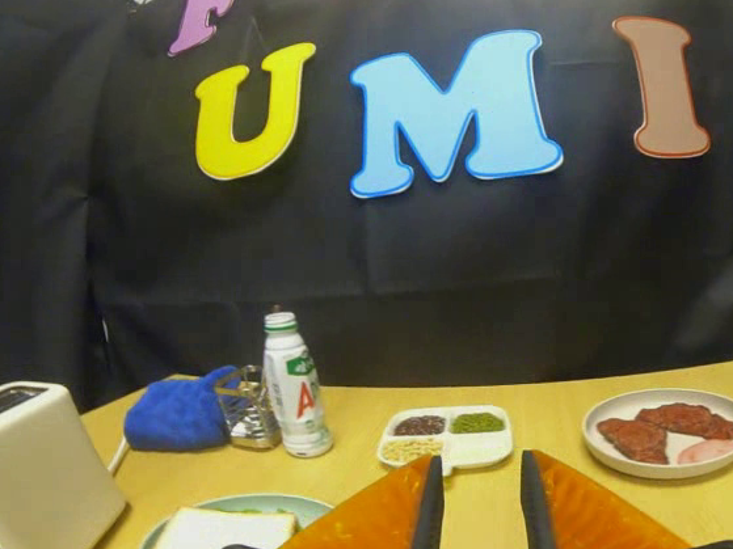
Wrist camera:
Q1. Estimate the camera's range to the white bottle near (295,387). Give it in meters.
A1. 0.474 m

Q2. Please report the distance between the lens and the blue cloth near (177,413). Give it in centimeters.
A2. 52.5 cm

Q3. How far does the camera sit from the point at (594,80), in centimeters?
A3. 53.1 cm

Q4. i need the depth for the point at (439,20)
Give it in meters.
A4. 0.622 m

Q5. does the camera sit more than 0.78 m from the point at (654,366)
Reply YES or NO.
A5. NO

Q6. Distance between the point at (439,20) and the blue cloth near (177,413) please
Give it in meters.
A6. 0.812 m

